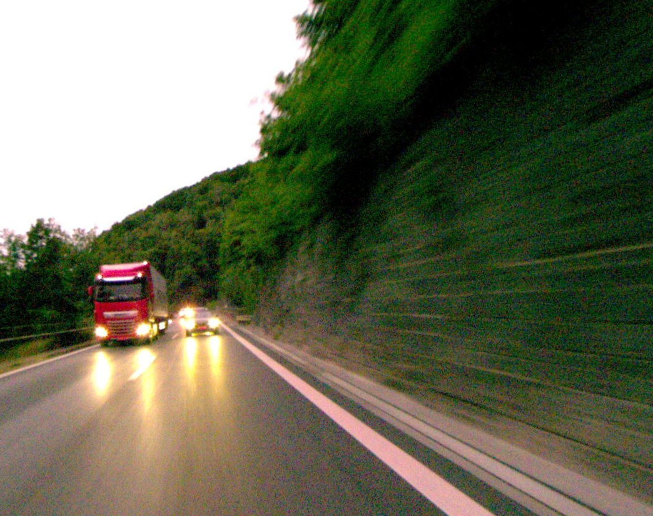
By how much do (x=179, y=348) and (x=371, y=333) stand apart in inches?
516

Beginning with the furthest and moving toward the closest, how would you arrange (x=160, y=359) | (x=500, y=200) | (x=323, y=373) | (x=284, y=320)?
(x=284, y=320) → (x=160, y=359) → (x=323, y=373) → (x=500, y=200)

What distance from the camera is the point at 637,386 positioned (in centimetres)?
472

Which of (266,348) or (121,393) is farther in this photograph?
(266,348)

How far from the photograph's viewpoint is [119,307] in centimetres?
2424

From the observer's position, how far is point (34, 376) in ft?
45.2

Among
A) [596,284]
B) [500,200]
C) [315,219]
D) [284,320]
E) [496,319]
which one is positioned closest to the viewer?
[596,284]

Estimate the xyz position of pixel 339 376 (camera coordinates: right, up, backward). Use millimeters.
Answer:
(160, -2479, -12046)

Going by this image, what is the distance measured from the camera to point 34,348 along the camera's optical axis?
18.7m

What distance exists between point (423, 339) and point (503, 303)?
82.5 inches

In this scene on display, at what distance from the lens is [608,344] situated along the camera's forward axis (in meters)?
5.16

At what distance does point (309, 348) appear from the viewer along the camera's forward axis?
1667 centimetres

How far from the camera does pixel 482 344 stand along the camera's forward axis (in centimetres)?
706

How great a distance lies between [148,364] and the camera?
16.2m

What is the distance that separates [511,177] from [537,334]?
217cm

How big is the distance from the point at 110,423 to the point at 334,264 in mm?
9200

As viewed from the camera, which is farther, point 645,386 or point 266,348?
point 266,348

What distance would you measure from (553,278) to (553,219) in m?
0.64

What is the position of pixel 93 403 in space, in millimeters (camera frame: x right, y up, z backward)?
(-4263, -2636, -9564)

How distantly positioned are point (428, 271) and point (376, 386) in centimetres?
234

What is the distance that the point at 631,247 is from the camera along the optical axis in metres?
5.27

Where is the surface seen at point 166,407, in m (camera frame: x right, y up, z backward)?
(-2.68, -2.48, -8.98)

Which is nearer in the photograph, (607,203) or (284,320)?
(607,203)
